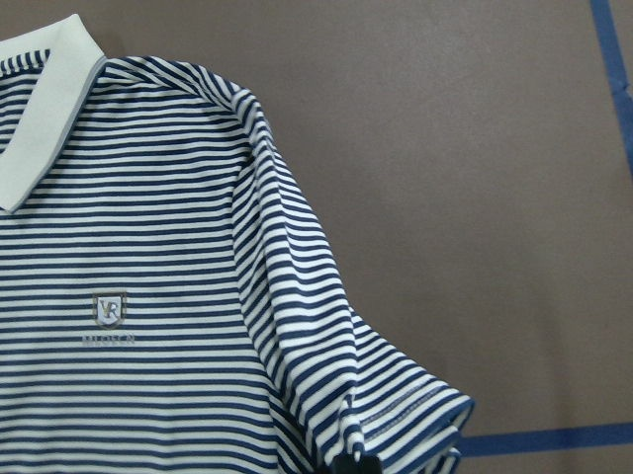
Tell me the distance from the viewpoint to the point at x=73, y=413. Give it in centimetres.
26.2 centimetres.
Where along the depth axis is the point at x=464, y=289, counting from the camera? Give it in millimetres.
245 millimetres.
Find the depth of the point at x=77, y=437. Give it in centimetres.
25.8 centimetres.
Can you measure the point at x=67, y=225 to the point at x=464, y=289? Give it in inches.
9.3 inches.
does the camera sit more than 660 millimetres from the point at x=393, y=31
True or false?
False.
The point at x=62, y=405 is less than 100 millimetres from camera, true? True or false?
False.
